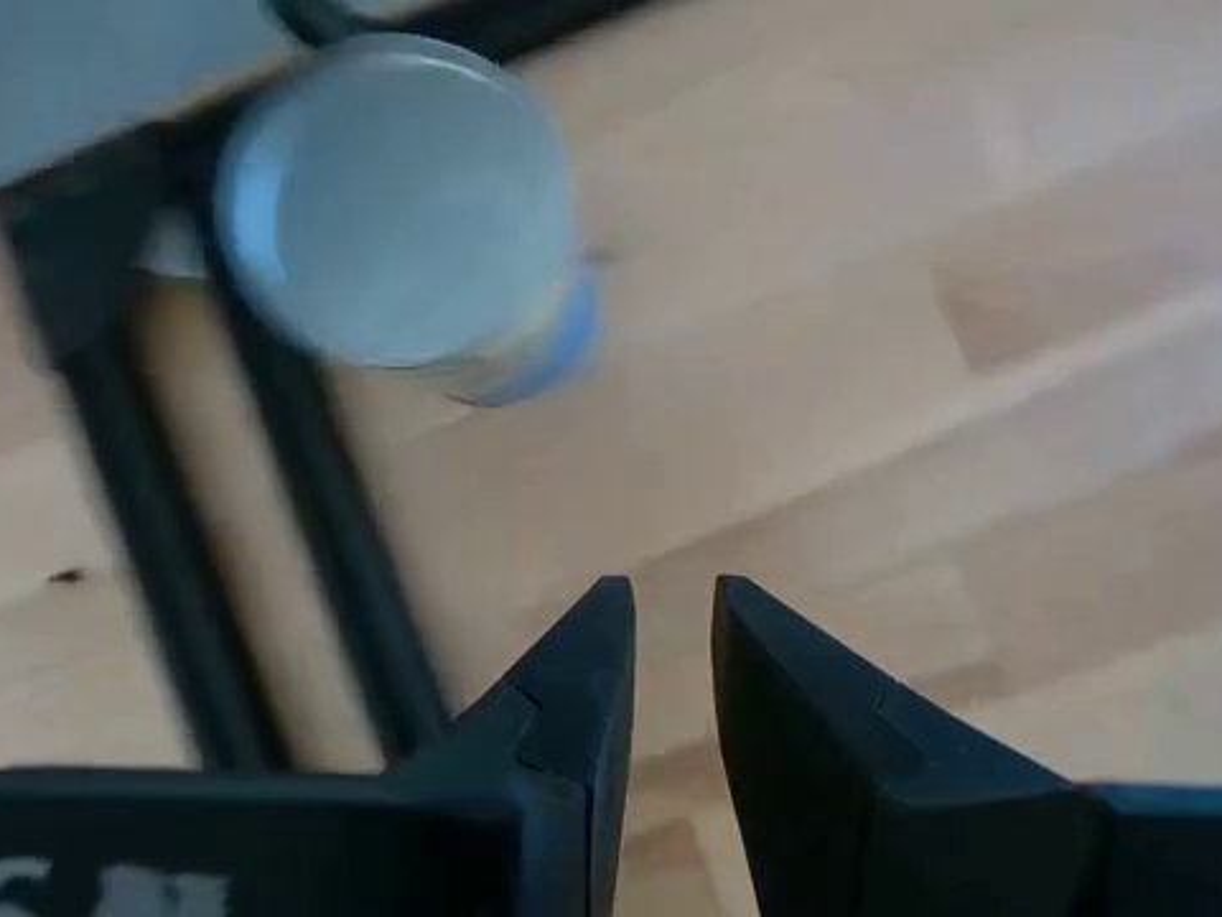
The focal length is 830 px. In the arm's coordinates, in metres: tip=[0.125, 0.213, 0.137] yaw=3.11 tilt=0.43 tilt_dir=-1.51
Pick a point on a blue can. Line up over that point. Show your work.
Blue can: pixel (406, 217)
Spot straight below the gripper: (643, 566)
Offset right in the image: about -0.051 m
Offset up in the image: about 0.075 m
Image right, in the arm's axes = (cos(yaw), sin(yaw)) = (cos(3.11), sin(3.11)) = (-1.000, 0.032)
Image up, in the arm's axes = (-sin(yaw), cos(yaw)) = (-0.032, -1.000)
Move = offset right * image right + offset up * image up = -0.051 * (-1.000, 0.032) + 0.075 * (-0.032, -1.000) = (0.049, -0.077) m
Goal = tip + move = (0.125, 0.213) + (0.049, -0.077) = (0.174, 0.136) m
Length of the move = sqrt(0.049^2 + (-0.077)^2) = 0.091 m
Lined up before the move (within 0.02 m)? 0.091 >= 0.02, so no
